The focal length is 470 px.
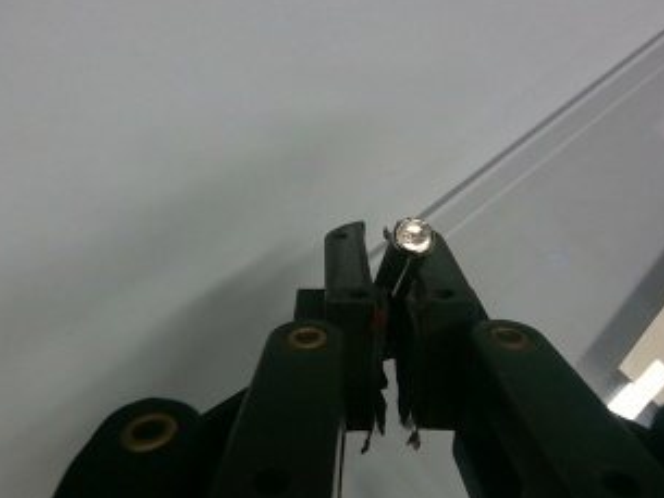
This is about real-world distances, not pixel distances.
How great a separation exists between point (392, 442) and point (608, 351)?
77 millimetres

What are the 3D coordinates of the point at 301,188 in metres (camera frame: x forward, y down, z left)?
(0.154, -0.020, 0.010)

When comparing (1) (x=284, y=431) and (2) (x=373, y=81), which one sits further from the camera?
(2) (x=373, y=81)

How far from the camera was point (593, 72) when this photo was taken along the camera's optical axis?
0.19m

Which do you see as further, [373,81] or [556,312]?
[373,81]

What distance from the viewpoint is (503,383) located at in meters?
0.06

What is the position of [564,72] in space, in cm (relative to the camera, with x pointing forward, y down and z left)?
(18.8, -7.1, -9.4)

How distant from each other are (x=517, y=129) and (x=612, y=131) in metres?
0.04

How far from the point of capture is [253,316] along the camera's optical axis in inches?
5.33

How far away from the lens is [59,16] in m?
0.17

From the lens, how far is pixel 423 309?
75 mm

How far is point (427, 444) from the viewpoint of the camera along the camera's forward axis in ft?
0.37

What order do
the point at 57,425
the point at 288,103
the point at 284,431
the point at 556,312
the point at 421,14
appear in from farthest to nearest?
1. the point at 421,14
2. the point at 288,103
3. the point at 556,312
4. the point at 57,425
5. the point at 284,431

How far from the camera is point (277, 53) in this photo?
0.577 ft

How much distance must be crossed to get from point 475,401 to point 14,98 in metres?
0.17

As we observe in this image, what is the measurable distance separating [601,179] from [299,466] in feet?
0.54

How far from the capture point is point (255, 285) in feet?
0.46
